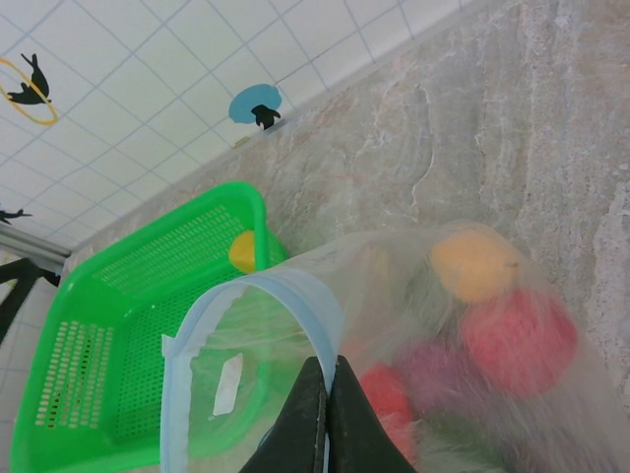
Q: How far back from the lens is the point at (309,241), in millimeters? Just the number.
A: 457
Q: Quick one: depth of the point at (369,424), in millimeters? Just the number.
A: 62
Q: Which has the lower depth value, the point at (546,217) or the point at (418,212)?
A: point at (546,217)
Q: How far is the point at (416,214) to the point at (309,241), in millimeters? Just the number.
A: 130
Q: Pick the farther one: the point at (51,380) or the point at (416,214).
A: point at (51,380)
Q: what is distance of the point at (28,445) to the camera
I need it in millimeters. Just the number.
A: 422
